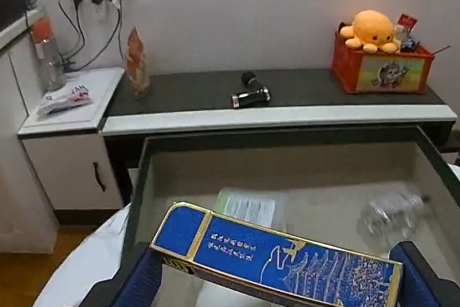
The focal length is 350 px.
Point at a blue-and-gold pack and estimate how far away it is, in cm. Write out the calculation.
Pixel: (275, 266)
Opposite edges: (266, 300), (285, 233)
Apparent size = √((285 − 266)² + (300 − 233)²) = 70 px
Actual size ≈ 2.2 cm
Depth = focal length × actual size ÷ apparent size = 350 × 2.2 ÷ 70 = 11.0 cm
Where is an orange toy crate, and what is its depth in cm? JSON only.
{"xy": [359, 71], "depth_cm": 112.5}
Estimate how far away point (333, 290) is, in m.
0.096
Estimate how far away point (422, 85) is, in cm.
118.9
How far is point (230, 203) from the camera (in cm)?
28.0
